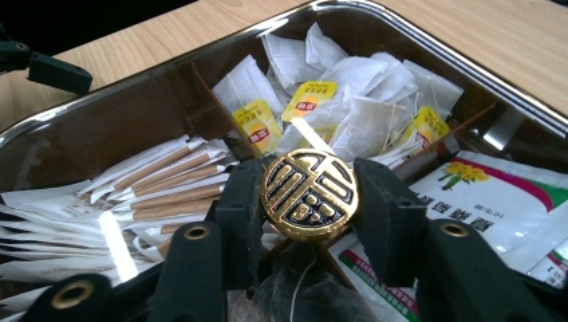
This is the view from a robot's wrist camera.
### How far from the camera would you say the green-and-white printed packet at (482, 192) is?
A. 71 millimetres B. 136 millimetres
B.

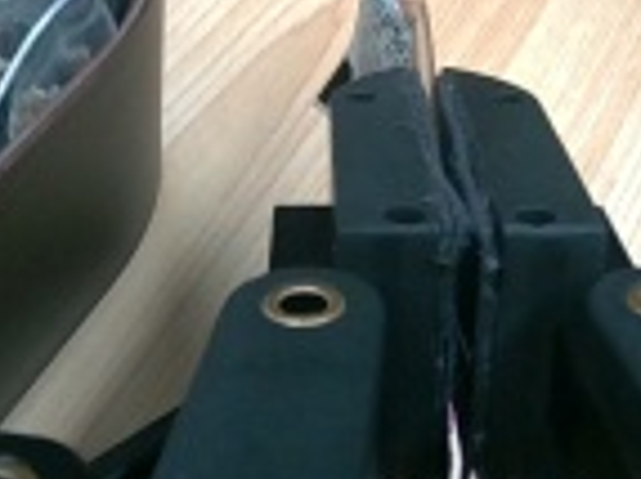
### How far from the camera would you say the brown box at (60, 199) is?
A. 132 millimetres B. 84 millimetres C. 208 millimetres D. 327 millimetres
A.

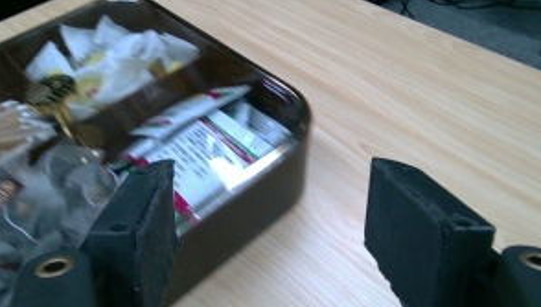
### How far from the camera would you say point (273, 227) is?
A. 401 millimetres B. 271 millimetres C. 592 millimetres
B.

